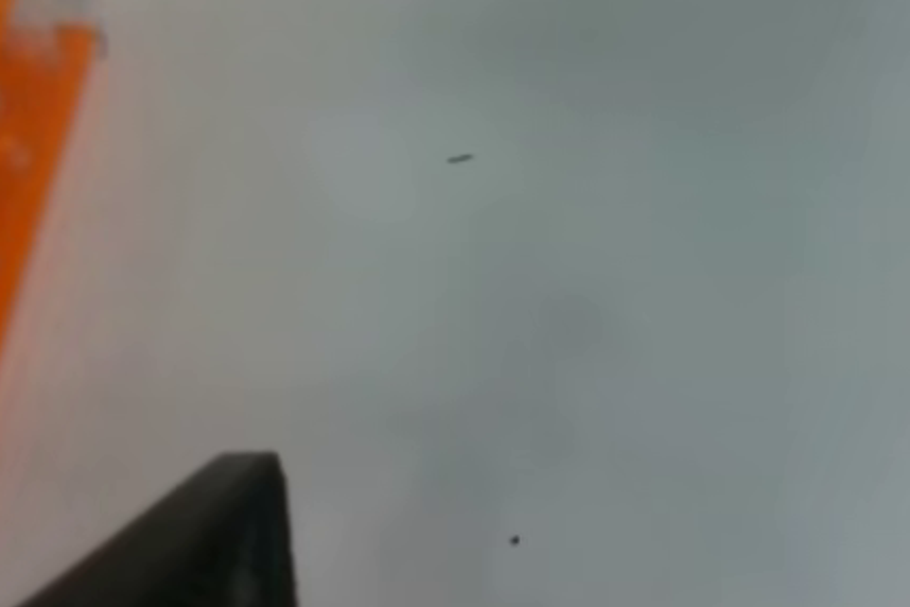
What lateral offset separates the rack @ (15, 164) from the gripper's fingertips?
left 0.186 meters
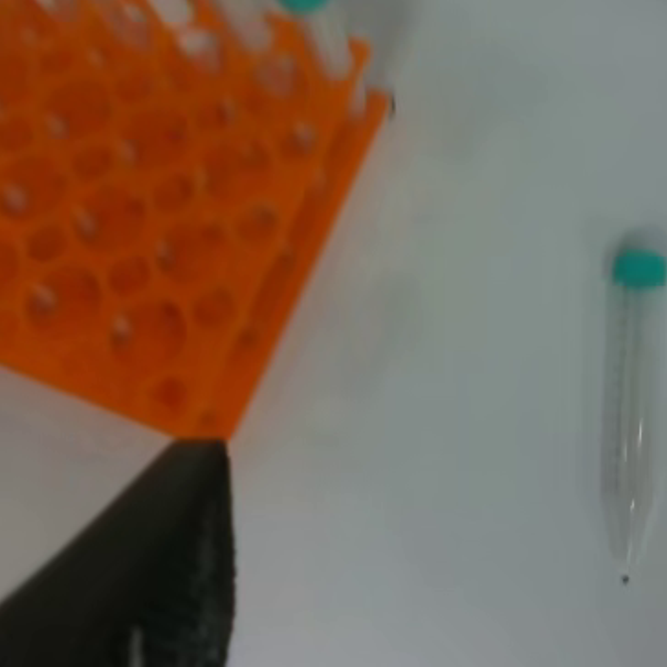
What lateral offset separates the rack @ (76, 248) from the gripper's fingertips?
left 0.129 meters
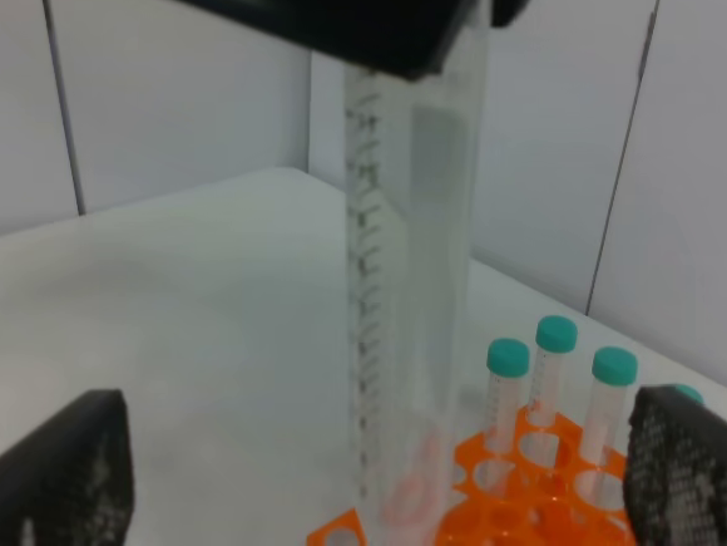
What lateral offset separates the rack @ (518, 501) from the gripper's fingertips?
right 0.080 meters
